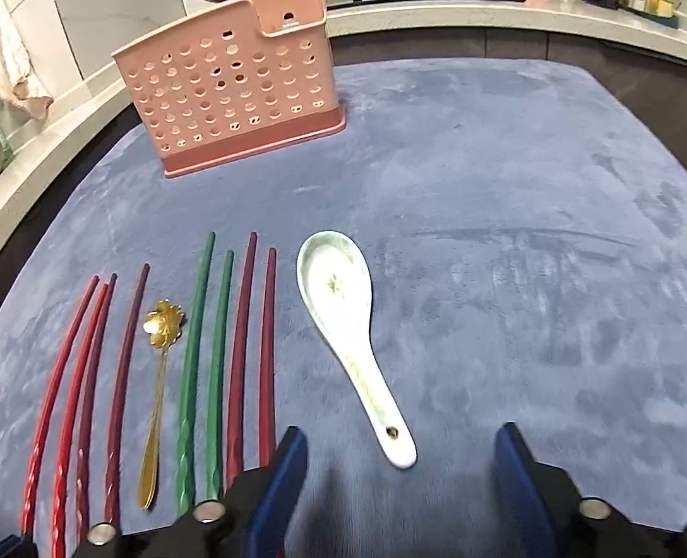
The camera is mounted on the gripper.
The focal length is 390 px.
Question: Which is closer to the camera if you compare point x=538, y=325 and point x=478, y=445? Tell me briefly.
Answer: point x=478, y=445

Question: I want to know how far point x=533, y=174 is from the camera. Tell me briefly.
Answer: Roughly 0.249m from the viewpoint.

Question: How much distance separates the camera from point x=199, y=490? Tell me briefly.
Answer: I'd estimate 0.151m.

Question: Distance from camera: which is greater, point x=122, y=228 or point x=663, y=237? Tell me briefly.
Answer: point x=122, y=228

Question: How far is point x=181, y=470 from where the picture was taken? Tell me briefly.
Answer: Maybe 0.154m.

Question: Measure point x=538, y=325 to point x=199, y=490, straight line. Tell me briefly.
Answer: Around 0.178m, point to point.

Question: Distance from point x=663, y=237 to point x=533, y=174? Tell me briefly.
Answer: approx 0.102m

